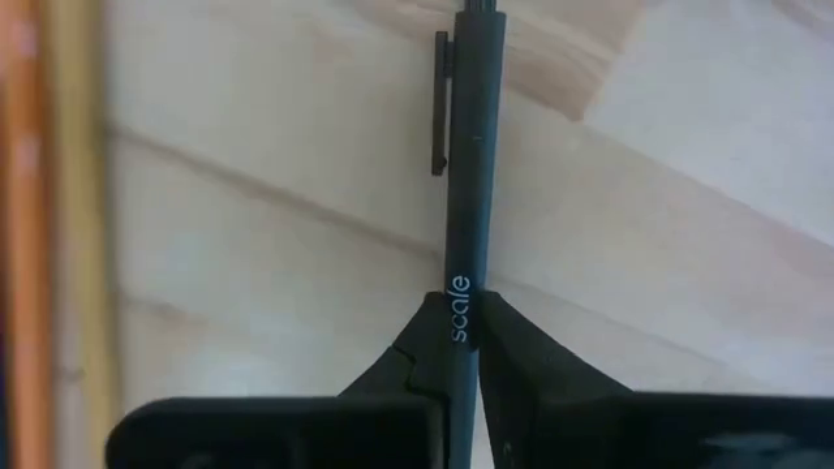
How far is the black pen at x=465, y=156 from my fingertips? approx. 41 mm
